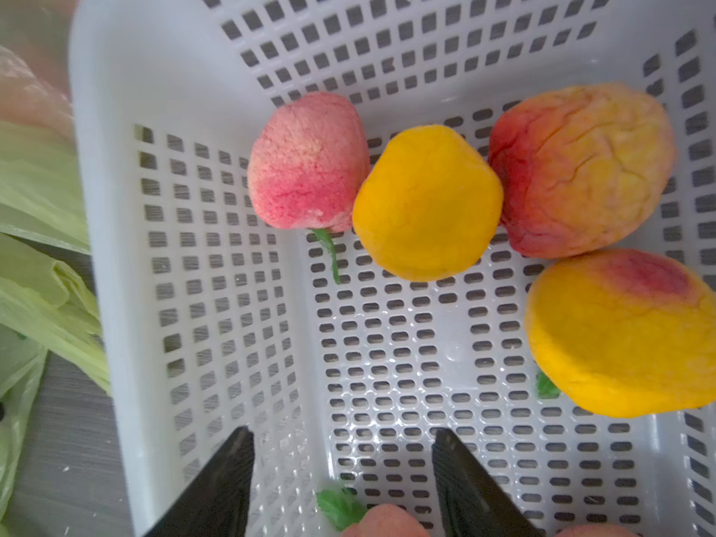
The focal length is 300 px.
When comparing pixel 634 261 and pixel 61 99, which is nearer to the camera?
pixel 634 261

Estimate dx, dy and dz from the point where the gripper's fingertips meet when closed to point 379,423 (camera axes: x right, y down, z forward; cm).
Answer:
(1.5, 4.3, 10.1)

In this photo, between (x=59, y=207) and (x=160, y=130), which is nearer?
(x=160, y=130)

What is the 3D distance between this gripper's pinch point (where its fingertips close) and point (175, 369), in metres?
0.083

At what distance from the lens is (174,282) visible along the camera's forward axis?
12.8 cm

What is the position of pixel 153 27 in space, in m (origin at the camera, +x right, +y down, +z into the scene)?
(-0.079, -0.087, 0.115)

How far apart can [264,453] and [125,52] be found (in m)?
0.183

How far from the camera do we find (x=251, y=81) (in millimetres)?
147

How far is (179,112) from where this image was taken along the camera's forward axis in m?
0.133

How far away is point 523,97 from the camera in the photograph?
0.165 m

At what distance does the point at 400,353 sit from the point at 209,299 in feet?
0.387

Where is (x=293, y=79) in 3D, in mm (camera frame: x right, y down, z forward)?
(-33, -89, 151)

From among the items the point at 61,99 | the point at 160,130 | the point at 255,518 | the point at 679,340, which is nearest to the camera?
the point at 679,340

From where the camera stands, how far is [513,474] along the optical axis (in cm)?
17.9

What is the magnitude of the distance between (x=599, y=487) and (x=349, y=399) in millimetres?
147

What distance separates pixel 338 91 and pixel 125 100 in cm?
9.6

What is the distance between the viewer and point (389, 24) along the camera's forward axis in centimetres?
13.5

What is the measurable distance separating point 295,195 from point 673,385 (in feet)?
0.504

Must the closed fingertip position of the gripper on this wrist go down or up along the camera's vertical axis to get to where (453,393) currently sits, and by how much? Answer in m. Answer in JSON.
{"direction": "down", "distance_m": 0.020}

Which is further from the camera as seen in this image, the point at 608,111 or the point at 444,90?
the point at 444,90

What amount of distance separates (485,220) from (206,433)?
0.486 feet

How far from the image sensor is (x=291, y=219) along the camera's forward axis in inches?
5.55

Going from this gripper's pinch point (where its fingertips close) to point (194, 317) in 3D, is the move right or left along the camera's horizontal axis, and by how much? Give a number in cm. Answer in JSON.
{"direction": "left", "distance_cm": 7.3}

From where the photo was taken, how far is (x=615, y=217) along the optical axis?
0.359 ft

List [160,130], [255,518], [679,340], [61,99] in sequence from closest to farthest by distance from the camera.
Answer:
[679,340] → [160,130] → [255,518] → [61,99]

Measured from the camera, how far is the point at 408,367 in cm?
19.5

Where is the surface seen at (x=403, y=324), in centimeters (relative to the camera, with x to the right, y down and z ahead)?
(2.8, 3.3, 19.1)
